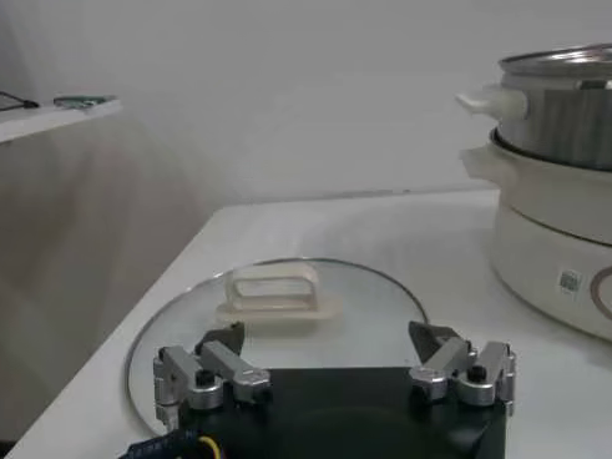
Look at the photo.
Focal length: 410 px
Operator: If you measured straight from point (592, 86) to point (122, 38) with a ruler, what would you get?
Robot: 26.8 inches
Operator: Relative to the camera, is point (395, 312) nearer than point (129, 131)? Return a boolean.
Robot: true
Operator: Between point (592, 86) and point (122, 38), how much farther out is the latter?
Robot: 15.9 inches
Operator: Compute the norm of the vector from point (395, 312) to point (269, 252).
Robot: 8.6 inches
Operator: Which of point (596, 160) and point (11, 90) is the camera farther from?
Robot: point (11, 90)
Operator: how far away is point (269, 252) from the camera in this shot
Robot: 22.3 inches
